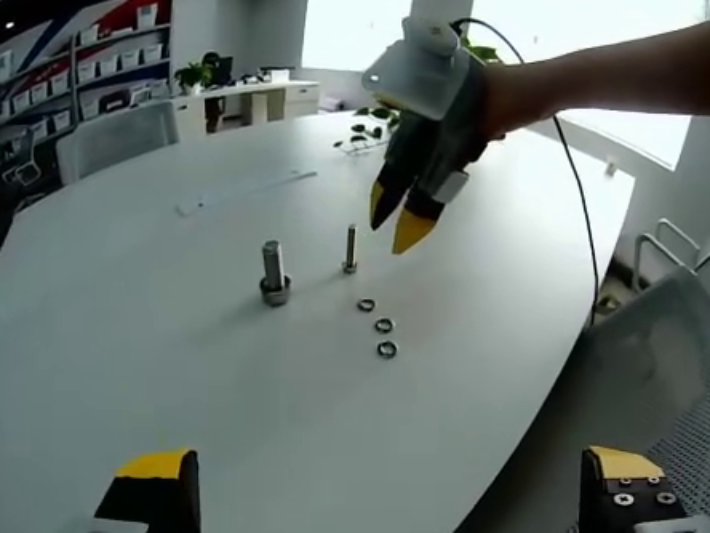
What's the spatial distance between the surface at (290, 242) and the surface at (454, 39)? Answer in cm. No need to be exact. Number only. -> 34
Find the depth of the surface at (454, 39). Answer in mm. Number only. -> 184
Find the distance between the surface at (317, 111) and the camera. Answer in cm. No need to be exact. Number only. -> 333
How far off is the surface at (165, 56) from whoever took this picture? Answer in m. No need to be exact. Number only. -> 3.58
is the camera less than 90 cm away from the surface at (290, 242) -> Yes
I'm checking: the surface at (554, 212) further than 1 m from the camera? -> No
